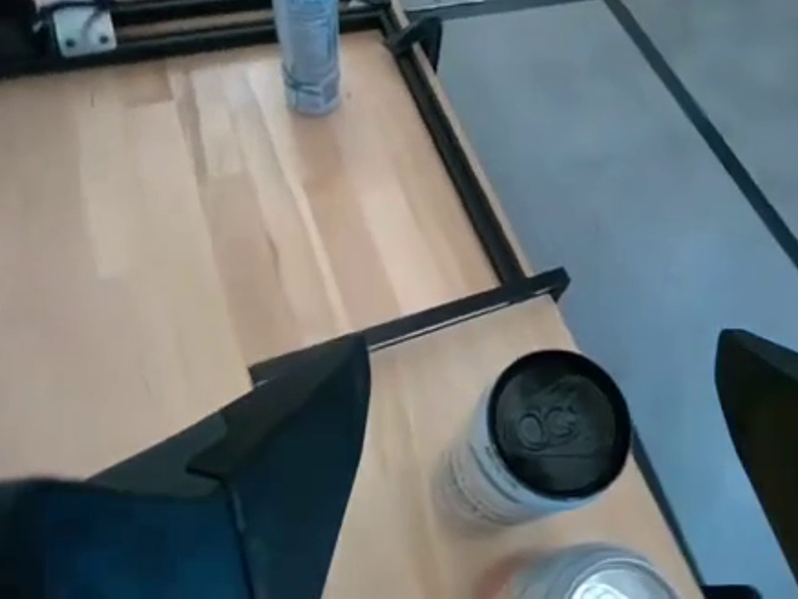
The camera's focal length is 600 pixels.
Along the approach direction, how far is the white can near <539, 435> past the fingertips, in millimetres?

81mm.

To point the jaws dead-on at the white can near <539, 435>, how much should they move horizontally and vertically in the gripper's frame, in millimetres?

Right 8mm, down 73mm.

